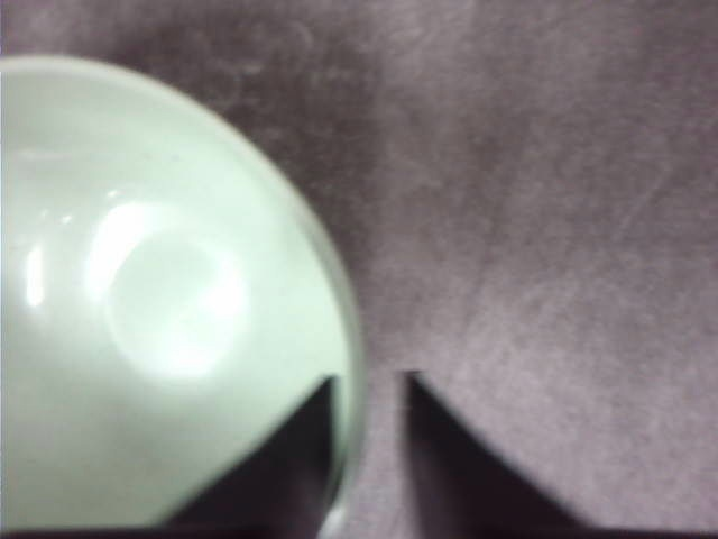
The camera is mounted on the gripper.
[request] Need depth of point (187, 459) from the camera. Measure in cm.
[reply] 15.6
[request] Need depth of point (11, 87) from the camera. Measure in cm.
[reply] 11.1
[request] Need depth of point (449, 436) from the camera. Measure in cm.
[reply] 9.2
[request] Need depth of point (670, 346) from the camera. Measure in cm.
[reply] 14.7
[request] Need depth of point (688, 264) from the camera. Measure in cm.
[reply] 14.3
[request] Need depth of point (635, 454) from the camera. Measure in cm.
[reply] 15.4
